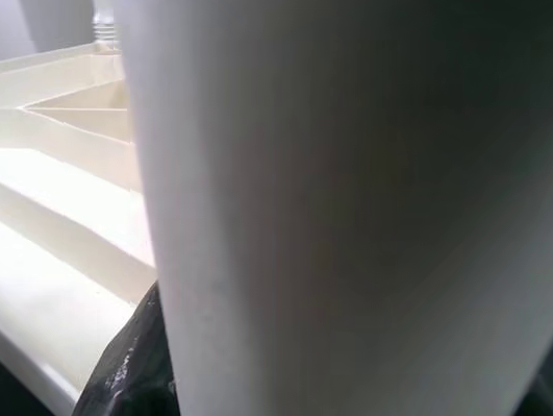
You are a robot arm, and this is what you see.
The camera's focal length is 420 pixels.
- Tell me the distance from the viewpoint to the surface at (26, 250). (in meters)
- 0.217m
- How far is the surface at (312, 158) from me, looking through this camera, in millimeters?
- 46mm
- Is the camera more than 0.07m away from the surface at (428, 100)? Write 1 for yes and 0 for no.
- 0
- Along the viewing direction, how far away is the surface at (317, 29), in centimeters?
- 4.2cm
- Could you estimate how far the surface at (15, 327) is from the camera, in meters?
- 0.167m
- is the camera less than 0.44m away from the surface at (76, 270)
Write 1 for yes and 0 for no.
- 1
